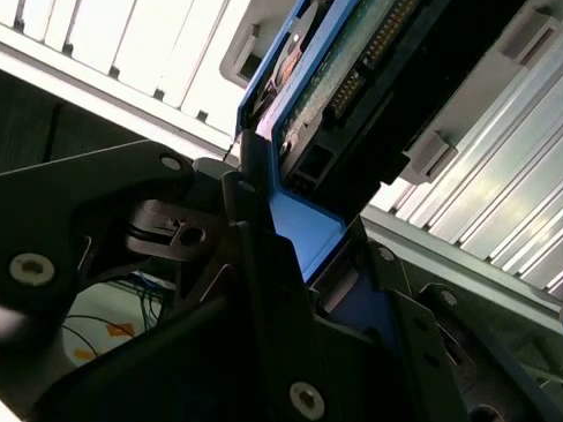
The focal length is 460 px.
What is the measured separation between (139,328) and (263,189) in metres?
1.434

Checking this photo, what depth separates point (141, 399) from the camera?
6.1cm

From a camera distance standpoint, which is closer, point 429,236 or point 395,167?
point 395,167

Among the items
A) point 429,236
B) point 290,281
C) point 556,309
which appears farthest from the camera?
point 556,309

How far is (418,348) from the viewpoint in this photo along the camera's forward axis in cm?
8.9

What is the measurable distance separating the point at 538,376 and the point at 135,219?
1.822m

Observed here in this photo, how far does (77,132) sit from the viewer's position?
1.249 meters

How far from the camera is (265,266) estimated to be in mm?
88

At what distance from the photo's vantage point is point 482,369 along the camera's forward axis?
0.344ft

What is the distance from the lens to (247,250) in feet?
0.296

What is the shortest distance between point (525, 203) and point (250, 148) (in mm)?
377

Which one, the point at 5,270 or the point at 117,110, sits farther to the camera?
the point at 117,110

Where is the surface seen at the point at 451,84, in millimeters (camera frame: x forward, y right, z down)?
(112, 41, -30)

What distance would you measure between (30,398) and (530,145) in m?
0.437

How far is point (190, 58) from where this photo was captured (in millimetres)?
364

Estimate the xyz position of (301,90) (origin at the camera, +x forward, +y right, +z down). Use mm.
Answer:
(152, 6, -40)

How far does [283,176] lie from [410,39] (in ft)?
0.159

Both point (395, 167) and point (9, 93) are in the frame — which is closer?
point (395, 167)

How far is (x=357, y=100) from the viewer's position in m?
0.118

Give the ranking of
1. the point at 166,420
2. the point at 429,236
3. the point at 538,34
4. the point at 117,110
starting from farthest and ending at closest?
the point at 429,236 > the point at 117,110 > the point at 538,34 > the point at 166,420

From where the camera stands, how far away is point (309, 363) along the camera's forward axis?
0.241 ft

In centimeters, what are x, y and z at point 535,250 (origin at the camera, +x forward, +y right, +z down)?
(46.7, 25.3, 4.0)

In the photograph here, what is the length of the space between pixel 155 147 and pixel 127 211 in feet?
0.063
